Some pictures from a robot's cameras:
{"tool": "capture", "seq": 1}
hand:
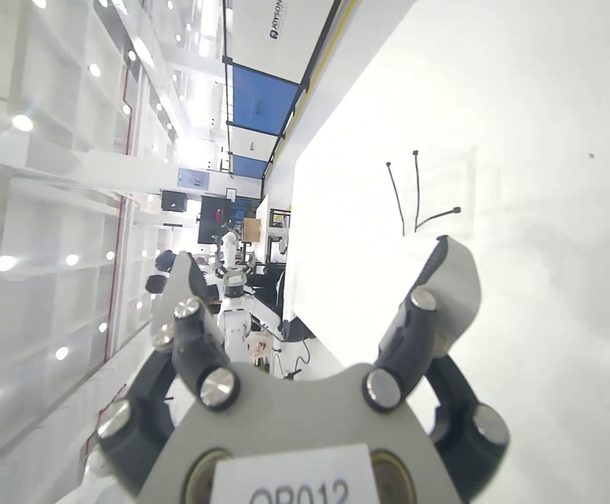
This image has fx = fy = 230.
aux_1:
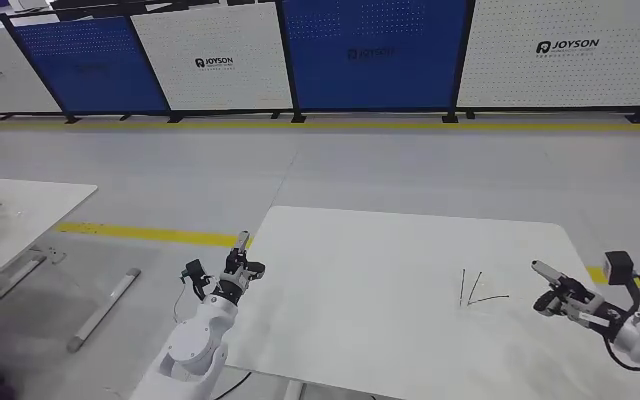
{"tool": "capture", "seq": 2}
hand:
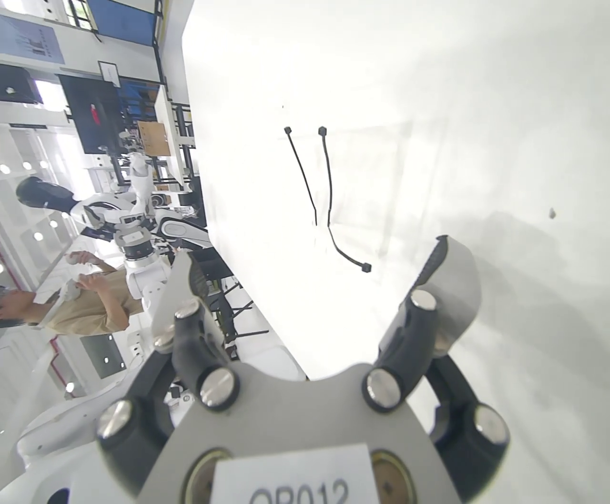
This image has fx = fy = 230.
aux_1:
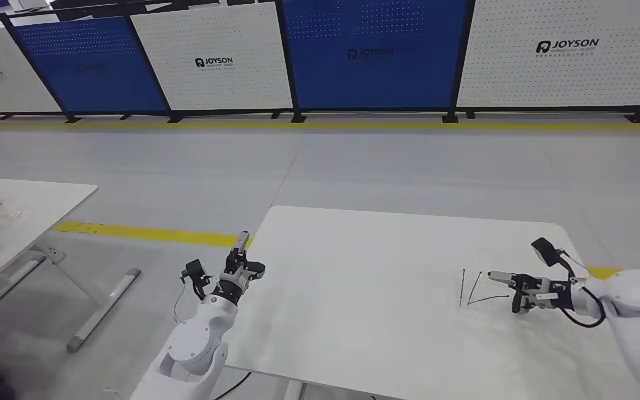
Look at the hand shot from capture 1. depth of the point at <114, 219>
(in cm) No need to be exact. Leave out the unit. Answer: 473
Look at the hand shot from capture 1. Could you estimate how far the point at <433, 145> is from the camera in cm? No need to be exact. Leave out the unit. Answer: 27
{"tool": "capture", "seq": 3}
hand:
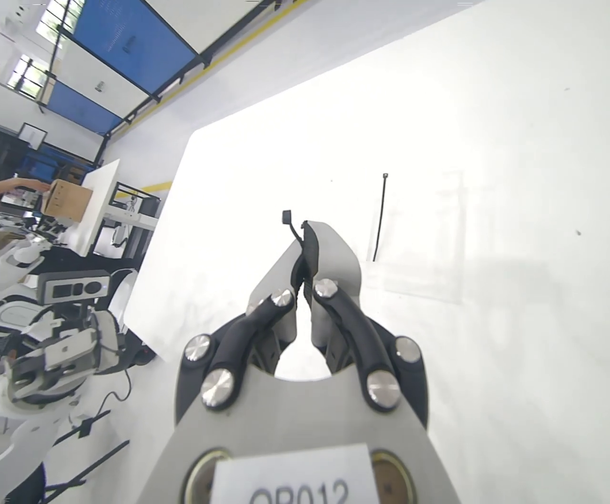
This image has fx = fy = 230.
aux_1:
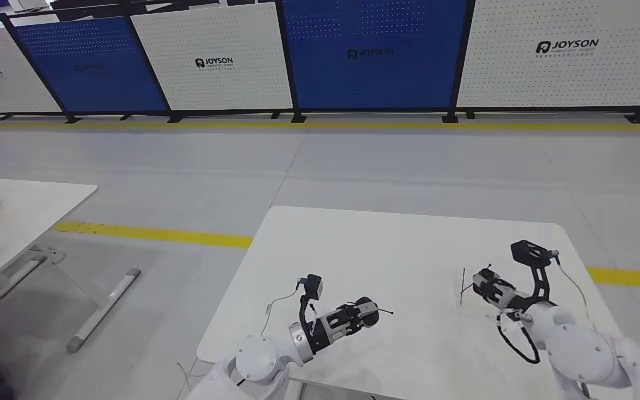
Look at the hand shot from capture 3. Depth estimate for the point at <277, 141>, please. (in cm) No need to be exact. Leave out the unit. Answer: 41
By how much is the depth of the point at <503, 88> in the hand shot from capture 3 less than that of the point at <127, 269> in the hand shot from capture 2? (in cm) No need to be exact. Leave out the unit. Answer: 33
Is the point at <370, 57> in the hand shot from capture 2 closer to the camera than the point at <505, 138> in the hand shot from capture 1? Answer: Yes
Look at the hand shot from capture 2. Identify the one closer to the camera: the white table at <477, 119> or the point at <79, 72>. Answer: white table at <477, 119>
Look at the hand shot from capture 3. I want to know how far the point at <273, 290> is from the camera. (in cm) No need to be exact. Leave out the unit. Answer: 9
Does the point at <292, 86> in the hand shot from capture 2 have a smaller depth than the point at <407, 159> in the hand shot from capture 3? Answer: Yes
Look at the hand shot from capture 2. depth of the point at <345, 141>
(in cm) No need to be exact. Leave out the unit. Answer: 18
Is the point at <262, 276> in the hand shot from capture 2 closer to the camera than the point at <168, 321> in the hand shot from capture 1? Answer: No
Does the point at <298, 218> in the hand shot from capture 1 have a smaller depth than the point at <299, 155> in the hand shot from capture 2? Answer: No
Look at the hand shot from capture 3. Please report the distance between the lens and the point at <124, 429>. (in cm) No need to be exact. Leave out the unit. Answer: 154
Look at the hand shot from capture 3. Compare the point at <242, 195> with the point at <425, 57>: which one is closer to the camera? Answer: point at <425, 57>
